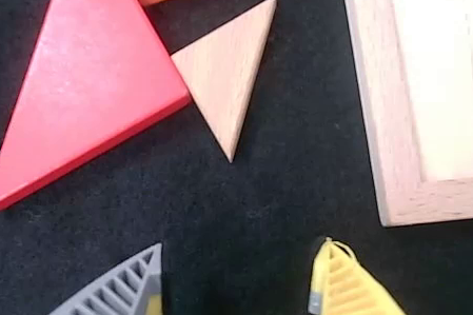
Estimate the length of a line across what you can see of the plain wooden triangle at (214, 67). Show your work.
True span: about 2.5 cm
Endpoints: (171, 56), (255, 79)
Span in pixels = sqrt((255 - 171)^2 + (79 - 56)^2) = 87 px
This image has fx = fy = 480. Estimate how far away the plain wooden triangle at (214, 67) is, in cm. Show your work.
Depth = focal length * true span / span in pixels = 480 * 2.5 / 87 = 13.8 cm
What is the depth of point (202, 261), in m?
0.135
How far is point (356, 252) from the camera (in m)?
0.131
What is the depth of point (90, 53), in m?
0.140
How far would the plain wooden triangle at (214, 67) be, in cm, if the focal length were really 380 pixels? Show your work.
Depth = focal length * true span / span in pixels = 380 * 2.5 / 87 = 10.9 cm
